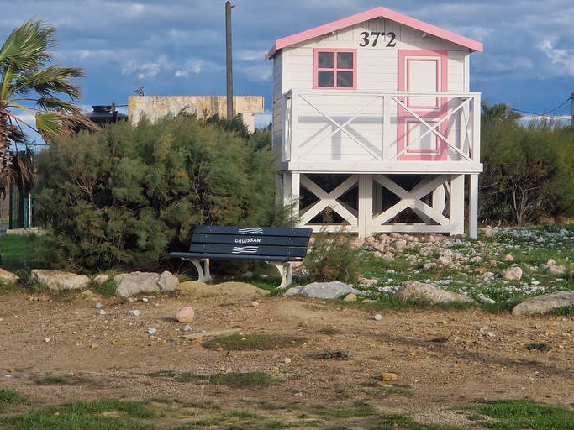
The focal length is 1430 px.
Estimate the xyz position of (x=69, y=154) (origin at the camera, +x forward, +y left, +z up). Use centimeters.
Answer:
(2038, 310, 86)

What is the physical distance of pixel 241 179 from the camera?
21151 mm

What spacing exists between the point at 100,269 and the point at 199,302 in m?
3.50

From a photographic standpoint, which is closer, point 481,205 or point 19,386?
point 19,386

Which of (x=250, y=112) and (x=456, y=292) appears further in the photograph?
(x=250, y=112)

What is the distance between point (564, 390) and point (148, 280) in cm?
954

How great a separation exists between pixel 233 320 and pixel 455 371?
179 inches

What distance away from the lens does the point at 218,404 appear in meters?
9.75

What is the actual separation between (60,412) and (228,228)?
1143 centimetres

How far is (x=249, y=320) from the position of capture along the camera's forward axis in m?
15.7

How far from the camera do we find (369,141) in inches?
1226

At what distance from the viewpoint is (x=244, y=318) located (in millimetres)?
15910

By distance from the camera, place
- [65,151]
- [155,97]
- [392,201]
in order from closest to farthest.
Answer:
[65,151], [392,201], [155,97]

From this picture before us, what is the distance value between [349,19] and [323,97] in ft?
5.89

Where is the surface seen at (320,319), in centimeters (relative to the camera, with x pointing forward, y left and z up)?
(1575, -37, -115)

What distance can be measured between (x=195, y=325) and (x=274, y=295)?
3.03m

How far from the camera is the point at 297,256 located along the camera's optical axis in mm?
19377

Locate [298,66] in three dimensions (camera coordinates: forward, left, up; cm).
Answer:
(3168, -26, 328)

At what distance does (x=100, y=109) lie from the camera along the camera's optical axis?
2266 inches

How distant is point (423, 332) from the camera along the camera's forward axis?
14.6 m

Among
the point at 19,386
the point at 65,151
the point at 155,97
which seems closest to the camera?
the point at 19,386

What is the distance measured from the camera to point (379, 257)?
79.4 ft

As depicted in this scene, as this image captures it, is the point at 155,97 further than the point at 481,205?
Yes
